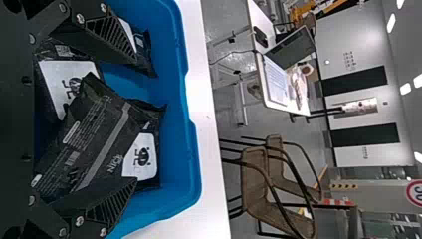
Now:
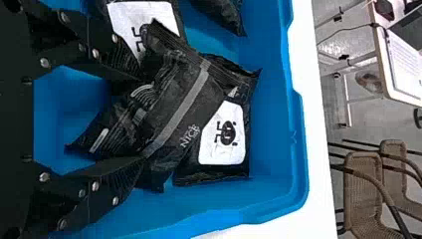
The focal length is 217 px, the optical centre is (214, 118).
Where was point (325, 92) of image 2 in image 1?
[226, 97]
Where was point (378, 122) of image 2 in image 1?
[266, 120]
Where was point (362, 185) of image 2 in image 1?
[254, 174]
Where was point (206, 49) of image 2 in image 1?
[124, 90]
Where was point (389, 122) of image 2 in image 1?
[273, 120]
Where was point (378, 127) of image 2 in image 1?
[266, 124]
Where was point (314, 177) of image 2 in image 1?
[210, 179]
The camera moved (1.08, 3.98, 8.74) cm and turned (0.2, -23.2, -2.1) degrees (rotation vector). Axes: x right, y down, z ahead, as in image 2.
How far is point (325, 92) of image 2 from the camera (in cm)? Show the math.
In image 1: (226, 97)
Lens distortion: small
Without the rotation = (226, 97) rotated by (-0.2, 23.2, 2.1) degrees = (322, 98)
Shift in y = 98 - 92 = 6 px, too small to triangulate
Depth ≈ 182.3 cm
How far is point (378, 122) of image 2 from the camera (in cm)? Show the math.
In image 1: (266, 120)
Lens distortion: small
Without the rotation = (266, 120) rotated by (-0.2, 23.2, 2.1) degrees = (375, 125)
Shift in x = 375 - 378 = -3 px, too small to triangulate
Depth ≈ 232.3 cm
